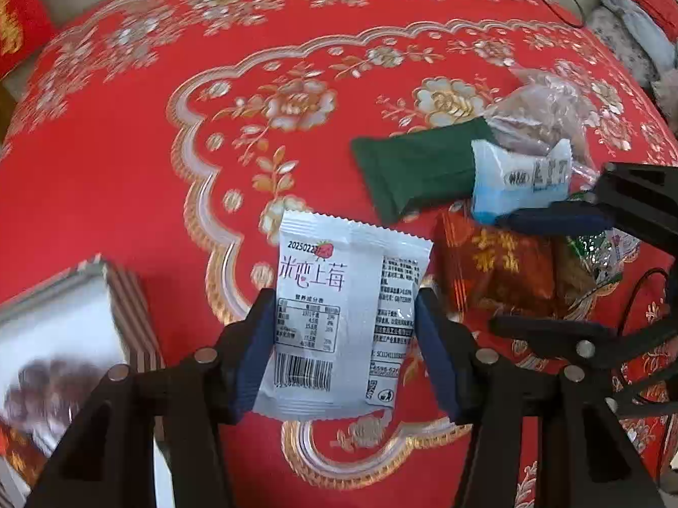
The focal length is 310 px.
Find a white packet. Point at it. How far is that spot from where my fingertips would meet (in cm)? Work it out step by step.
Where the fingertips would meet: at (343, 296), depth ≈ 13.1 cm
White packet: at (344, 317), depth ≈ 10.8 cm
Ahead = object depth - fingertip depth = 10.8 - 13.1 = -2.3 cm
Right of the fingertips ≈ 0.0 cm
Down from the fingertips ≈ 0.2 cm
Distance = √(ahead² + right² + down²) = √((-2.3)² + 0.0² + 0.2²) = 2.3 cm
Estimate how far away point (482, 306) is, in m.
0.148
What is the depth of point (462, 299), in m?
0.133
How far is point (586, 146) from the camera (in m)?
0.167
